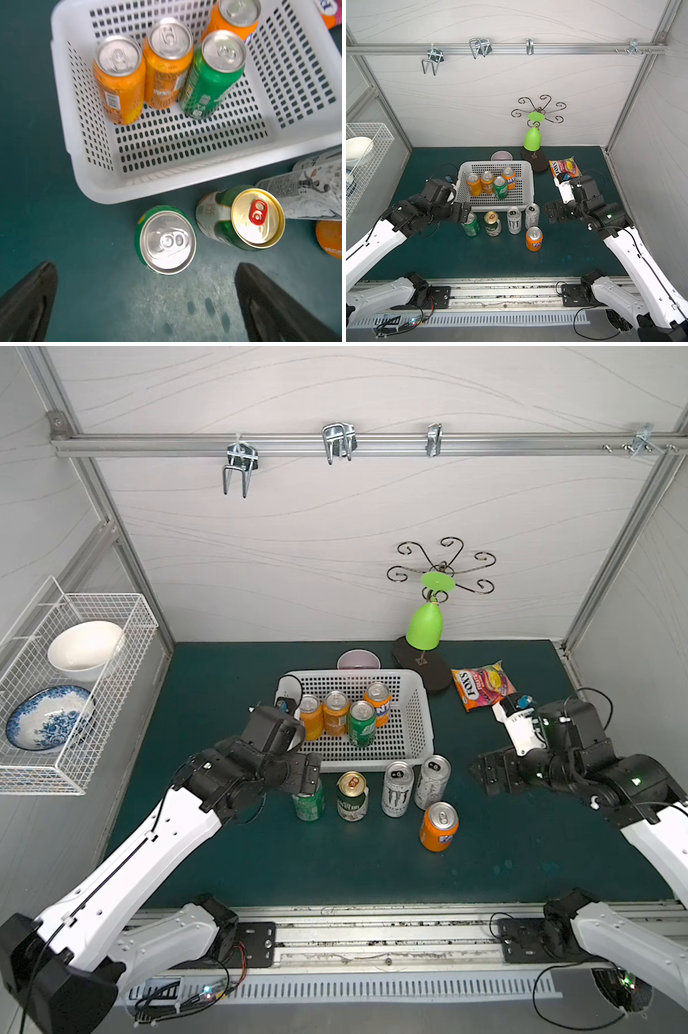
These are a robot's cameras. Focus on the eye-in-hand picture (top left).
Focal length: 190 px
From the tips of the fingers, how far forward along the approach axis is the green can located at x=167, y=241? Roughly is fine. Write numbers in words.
seven centimetres

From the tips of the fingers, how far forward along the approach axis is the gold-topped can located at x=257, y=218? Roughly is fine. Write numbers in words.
nine centimetres

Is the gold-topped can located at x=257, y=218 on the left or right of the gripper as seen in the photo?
right

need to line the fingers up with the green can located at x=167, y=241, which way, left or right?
right

